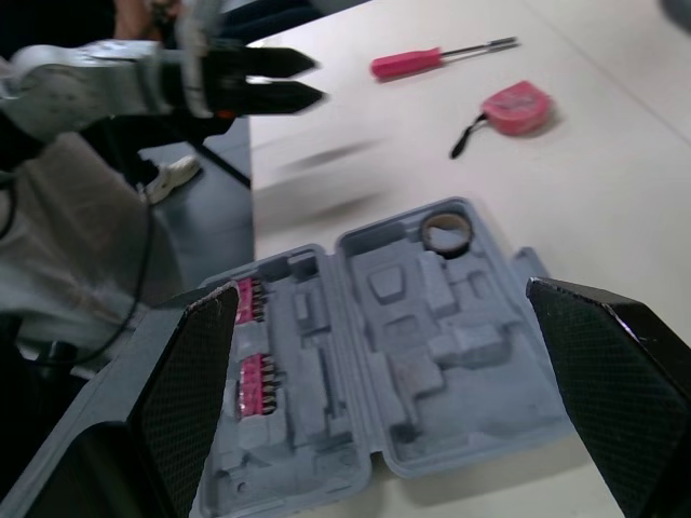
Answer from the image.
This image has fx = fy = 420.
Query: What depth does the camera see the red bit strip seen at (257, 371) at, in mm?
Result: 310 mm
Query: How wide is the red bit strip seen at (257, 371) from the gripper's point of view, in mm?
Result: 24 mm
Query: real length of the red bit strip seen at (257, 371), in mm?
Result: 46 mm
